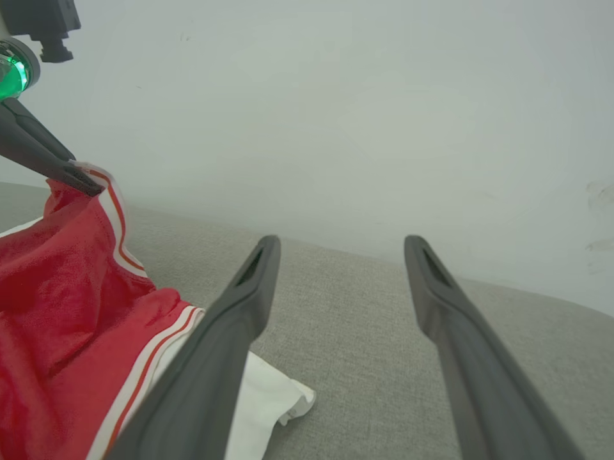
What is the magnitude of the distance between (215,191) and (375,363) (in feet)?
1.664

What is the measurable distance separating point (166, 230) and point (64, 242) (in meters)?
0.203

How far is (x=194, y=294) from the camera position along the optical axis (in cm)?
31.2

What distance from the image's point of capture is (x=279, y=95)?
0.536 m

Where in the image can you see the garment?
(7, 306)

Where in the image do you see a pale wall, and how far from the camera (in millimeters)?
(377, 96), 487 millimeters

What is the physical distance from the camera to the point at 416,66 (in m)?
0.453

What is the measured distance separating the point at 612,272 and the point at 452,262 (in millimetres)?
272

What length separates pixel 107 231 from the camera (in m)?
0.251

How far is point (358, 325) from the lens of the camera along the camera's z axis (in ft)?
0.942

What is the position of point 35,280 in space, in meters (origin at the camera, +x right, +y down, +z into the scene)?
(-0.190, 0.036, 0.229)

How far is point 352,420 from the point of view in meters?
0.207

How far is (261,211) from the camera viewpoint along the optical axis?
0.641 metres

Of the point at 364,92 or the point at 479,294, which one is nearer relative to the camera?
the point at 479,294

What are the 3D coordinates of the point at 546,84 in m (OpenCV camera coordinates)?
(0.347, -0.212, 0.407)

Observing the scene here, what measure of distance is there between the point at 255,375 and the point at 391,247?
0.417 m

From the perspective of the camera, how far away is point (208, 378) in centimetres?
6.7

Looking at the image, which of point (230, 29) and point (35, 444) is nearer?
point (35, 444)

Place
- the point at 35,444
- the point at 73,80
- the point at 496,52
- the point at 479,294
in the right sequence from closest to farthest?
1. the point at 35,444
2. the point at 479,294
3. the point at 496,52
4. the point at 73,80
